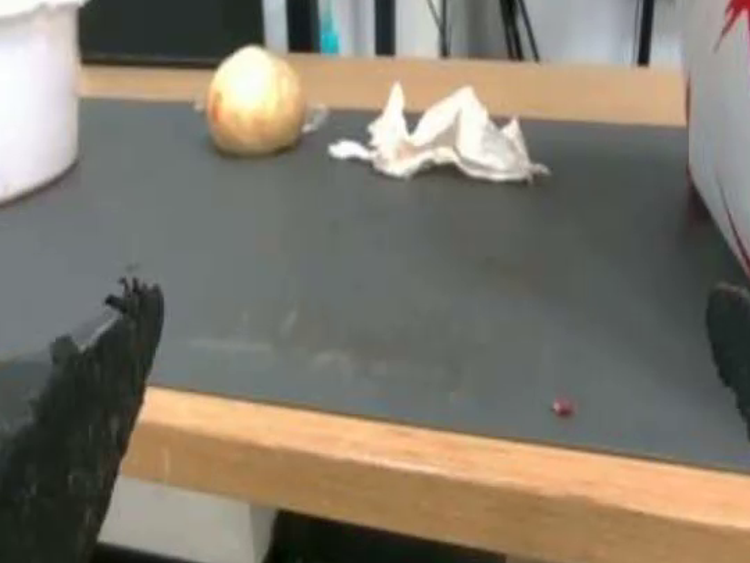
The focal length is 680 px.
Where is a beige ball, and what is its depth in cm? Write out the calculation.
Location: (257, 98)
Edge pixels: (207, 100), (304, 100)
Span in pixels = 304 - 207 = 97 px
Physical span ~ 7.3 cm
Distance = focal length * physical span / span in pixels = 680 * 7.3 / 97 = 51.2 cm
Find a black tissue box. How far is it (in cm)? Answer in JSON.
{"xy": [160, 11], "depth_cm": 82.4}
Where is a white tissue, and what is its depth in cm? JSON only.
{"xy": [456, 132], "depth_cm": 48.2}
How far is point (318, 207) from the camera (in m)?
0.436
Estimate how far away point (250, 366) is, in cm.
30.4
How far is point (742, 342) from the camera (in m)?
0.119
